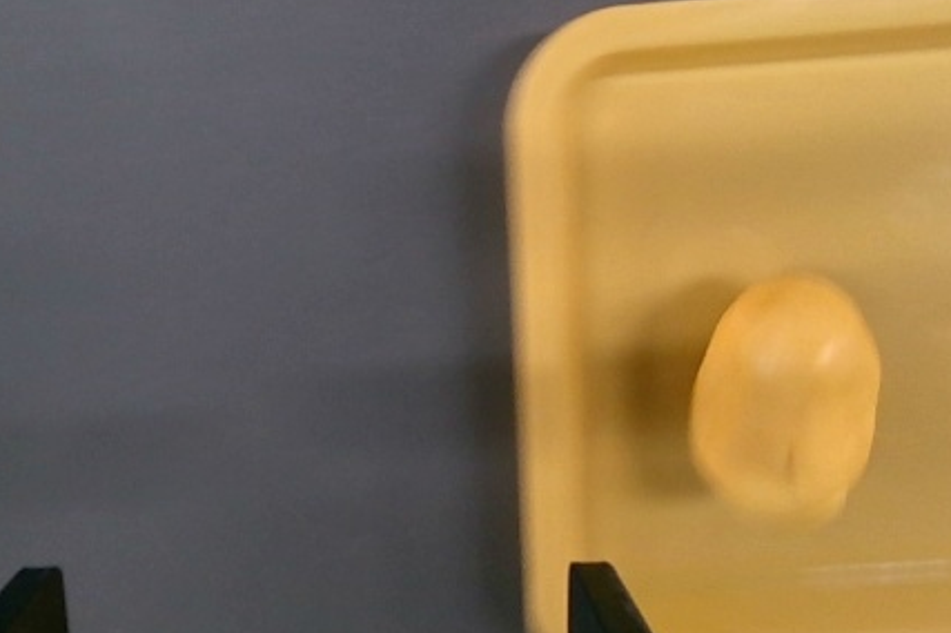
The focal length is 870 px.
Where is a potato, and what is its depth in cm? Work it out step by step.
Pixel: (791, 373)
Edges: (767, 515), (804, 275)
Size in the image = sqrt((804 - 767)^2 + (515 - 275)^2) = 243 px
Actual size: about 8.9 cm
Distance from the camera = focal length * actual size / size in the image = 870 * 8.9 / 243 = 31.9 cm
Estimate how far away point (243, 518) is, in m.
0.36
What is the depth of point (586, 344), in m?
0.33
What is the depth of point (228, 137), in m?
0.32
